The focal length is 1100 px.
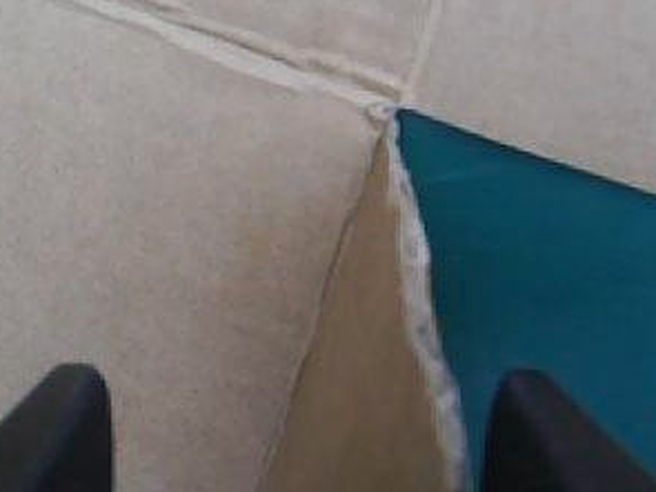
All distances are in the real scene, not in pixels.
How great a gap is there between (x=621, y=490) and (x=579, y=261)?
0.068 metres

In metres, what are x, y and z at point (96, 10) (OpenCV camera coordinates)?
(-0.035, -0.036, 0.162)

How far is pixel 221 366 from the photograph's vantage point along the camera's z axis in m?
0.174

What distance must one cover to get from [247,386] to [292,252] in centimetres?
2.3

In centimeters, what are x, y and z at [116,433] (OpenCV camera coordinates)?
(-3.5, 3.0, 18.1)

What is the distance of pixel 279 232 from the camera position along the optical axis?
0.166 metres

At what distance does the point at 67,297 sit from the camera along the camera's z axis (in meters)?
0.176

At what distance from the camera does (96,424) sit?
11.1 cm

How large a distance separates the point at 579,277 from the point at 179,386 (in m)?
0.065

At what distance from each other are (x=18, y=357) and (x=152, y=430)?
0.025m

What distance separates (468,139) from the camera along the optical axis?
0.157 metres

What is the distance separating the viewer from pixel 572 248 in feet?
0.521

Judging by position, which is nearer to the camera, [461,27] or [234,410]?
[461,27]

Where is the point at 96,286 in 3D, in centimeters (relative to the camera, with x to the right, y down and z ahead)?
(-3.7, 0.6, 17.5)

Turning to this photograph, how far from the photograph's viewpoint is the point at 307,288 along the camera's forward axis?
0.168 m

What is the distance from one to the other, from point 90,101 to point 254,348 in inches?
1.81

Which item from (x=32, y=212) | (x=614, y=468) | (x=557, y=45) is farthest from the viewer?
(x=32, y=212)

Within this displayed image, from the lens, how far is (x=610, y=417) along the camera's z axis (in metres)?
0.165

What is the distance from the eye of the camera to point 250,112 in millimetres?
162

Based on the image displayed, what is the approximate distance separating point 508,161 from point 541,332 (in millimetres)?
26

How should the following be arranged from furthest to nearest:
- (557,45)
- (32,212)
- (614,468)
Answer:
1. (32,212)
2. (557,45)
3. (614,468)
